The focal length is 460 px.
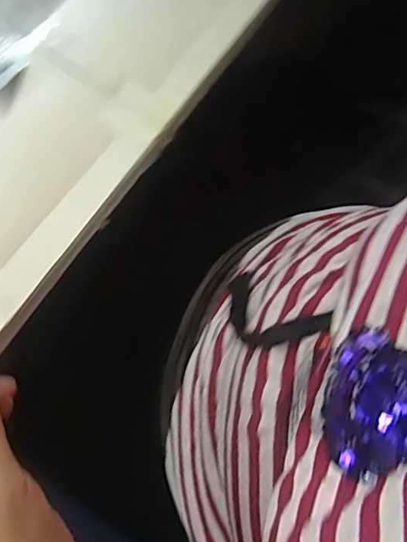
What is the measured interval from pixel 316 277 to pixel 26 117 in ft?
0.777

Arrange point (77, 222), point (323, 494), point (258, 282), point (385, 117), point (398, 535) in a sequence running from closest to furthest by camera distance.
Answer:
point (398, 535) → point (323, 494) → point (77, 222) → point (258, 282) → point (385, 117)

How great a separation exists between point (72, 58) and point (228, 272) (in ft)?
0.769

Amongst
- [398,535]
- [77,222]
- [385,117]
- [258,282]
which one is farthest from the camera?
[385,117]

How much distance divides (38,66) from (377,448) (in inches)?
12.70

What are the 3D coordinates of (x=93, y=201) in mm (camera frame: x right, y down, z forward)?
(-81, -53, 318)

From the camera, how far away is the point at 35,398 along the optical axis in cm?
44.4

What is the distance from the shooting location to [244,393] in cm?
34.2

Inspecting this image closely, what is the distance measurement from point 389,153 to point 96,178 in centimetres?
60.1

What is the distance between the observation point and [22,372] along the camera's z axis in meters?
0.443

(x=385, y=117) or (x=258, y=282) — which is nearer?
(x=258, y=282)

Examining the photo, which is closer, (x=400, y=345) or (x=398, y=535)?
(x=398, y=535)

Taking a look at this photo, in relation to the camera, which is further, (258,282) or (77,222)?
(258,282)

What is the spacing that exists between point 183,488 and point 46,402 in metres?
0.143

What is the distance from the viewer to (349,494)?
25.4 centimetres

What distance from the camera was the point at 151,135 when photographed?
0.324 meters

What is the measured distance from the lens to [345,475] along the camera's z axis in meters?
0.258

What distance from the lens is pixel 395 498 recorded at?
0.777 ft

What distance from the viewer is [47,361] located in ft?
1.507

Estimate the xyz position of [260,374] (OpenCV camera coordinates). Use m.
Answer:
(0.034, 0.062, 0.336)

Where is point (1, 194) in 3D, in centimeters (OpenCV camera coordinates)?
(-14.5, -5.7, 30.9)

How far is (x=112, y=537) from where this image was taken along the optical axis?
51.4 cm

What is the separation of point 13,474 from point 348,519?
151mm
